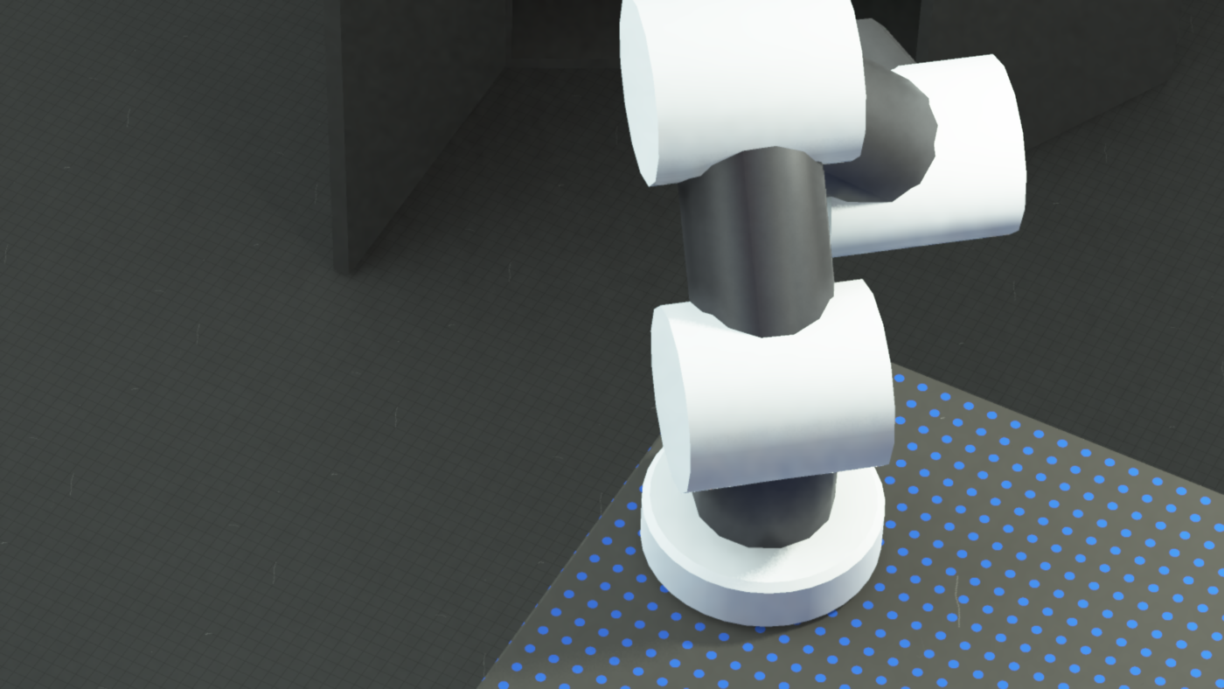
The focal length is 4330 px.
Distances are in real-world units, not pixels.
Q1. How far from the spot at <705, 239> is the spot at <616, 479>?
A1. roughly 1.14 m

Q2. Estimate how far the spot at <1012, 218> lies from the spot at <257, 595> in the physical scene.
A2. approx 1.06 m

Q3. How far away does the spot at <1012, 218> sit from the point where this was shot?
A3. Roughly 2.31 m from the viewpoint.

Q4. what depth is the spot at <616, 479> at
A4. 3.30 m from the camera.

Q5. Work out which of the spot at <257, 595> and the spot at <1199, 568> is closer to the camera.
A5. Pretty sure it's the spot at <1199, 568>.

Q6. Give an estimate of the distance between the spot at <1199, 568> and the spot at <847, 237>.
A6. That's roughly 0.26 m.

Q7. How far is the spot at <822, 567> from me, looking through this camera?
A7. The depth is 2.25 m.

Q8. How far into the scene is the spot at <705, 239>, counting from the camera?
A8. That's 2.18 m.

